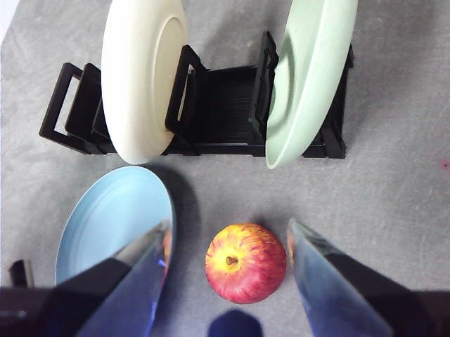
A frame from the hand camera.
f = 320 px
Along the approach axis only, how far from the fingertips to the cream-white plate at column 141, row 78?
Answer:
0.162m
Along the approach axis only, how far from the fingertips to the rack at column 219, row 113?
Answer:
0.290m
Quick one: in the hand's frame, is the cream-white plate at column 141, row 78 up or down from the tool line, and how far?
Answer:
0.046m up
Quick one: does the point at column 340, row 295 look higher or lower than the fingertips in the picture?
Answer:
lower
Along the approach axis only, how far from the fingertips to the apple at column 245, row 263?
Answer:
0.105m
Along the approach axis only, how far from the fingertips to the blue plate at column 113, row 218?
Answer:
0.266m
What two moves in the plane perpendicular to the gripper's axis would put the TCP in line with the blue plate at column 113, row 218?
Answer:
0.160m left / 0.151m down
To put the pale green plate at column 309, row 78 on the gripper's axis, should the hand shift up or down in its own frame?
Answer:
up
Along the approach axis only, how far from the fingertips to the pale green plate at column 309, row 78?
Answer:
0.076m
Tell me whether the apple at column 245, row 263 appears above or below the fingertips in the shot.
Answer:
below
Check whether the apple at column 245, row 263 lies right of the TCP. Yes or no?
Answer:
yes
